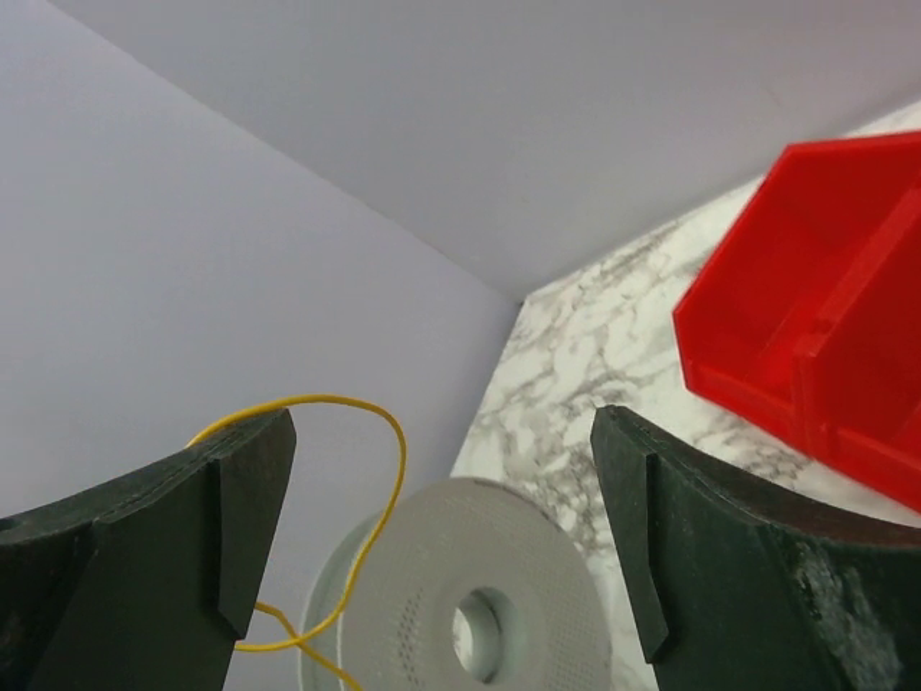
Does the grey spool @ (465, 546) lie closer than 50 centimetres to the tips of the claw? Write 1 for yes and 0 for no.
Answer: 1
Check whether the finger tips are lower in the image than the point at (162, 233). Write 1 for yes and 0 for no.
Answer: 1
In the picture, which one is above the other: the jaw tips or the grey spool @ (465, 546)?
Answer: the jaw tips
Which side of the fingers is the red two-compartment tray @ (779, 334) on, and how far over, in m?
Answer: right: 0.237 metres
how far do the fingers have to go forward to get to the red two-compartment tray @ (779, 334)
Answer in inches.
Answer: 7.4 inches
